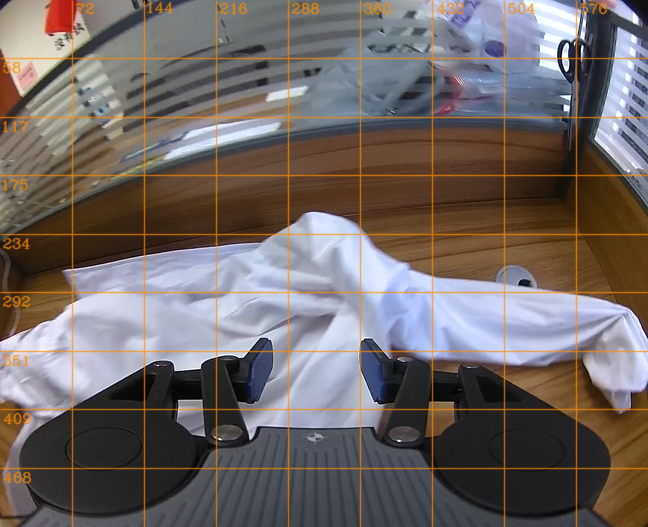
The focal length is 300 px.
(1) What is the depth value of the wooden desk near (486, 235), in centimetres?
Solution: 33.1cm.
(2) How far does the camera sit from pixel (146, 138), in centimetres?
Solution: 33.7cm.
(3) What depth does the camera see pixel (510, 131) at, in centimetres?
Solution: 28.3cm.
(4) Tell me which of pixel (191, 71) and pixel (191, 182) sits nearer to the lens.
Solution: Pixel (191, 71).
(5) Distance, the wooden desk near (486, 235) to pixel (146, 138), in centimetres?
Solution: 46.5cm.
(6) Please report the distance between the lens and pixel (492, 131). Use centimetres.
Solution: 28.7cm.
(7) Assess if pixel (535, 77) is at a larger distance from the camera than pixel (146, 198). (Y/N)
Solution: N.
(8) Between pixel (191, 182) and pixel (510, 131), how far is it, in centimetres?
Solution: 41.5cm.
